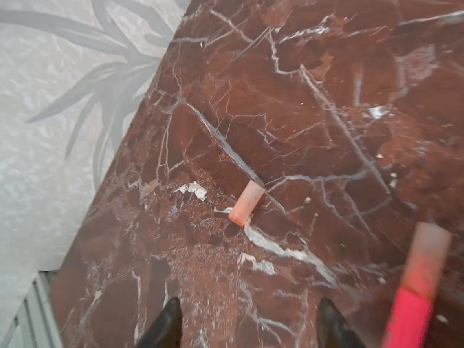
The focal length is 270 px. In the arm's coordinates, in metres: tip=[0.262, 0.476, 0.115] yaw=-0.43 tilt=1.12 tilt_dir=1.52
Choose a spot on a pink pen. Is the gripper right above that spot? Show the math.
Pink pen: pixel (405, 328)
Where the gripper would land: (341, 313)
Offset right in the image ≈ 0.036 m
Offset up in the image ≈ -0.007 m
Image right, in the arm's axes = (cos(yaw), sin(yaw)) = (cos(-0.43), sin(-0.43)) = (0.909, -0.417)
Image up, in the arm's axes = (-sin(yaw), cos(yaw)) = (0.417, 0.909)
Move = offset right × image right + offset up × image up = 0.036 × (0.909, -0.417) + (-0.007) × (0.417, 0.909) = (0.030, -0.021) m
Goal = tip + move = (0.262, 0.476) + (0.030, -0.021) = (0.292, 0.455) m
Distance to move = √(0.030² + (-0.021)²) = 0.037 m
Lined up (within 0.02 m)? 0.037 ≥ 0.02, so no
